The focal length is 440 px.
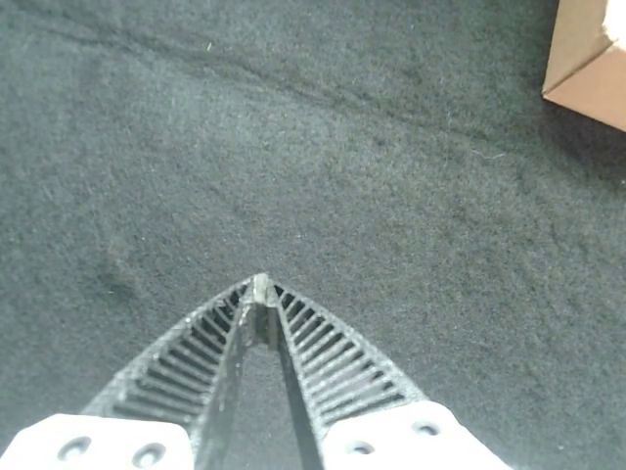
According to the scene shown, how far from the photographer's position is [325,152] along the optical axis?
0.18 meters

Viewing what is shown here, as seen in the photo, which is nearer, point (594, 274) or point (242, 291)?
point (242, 291)

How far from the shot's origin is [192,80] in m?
0.17

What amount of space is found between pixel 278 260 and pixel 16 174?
97 millimetres

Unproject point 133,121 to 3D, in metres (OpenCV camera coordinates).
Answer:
(-0.064, -0.039, 0.167)

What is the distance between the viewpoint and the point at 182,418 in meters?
0.08

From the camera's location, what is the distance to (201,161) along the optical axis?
16.7 centimetres

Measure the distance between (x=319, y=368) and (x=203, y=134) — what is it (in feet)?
0.36

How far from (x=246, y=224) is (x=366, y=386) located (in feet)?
0.29

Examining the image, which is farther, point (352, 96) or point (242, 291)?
point (352, 96)

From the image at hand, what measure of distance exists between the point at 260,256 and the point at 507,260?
9.8cm

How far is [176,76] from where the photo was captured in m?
0.17

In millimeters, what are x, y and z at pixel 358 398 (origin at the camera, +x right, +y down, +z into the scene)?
(11, 33, 87)

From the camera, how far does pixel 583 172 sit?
0.653 ft

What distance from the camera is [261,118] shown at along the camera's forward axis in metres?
0.18

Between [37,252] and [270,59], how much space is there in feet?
0.37

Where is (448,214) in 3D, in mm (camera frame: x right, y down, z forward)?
(58, -5, 179)

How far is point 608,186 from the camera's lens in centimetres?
20.0

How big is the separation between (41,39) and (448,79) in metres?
0.17

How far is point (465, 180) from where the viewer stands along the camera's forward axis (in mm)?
184
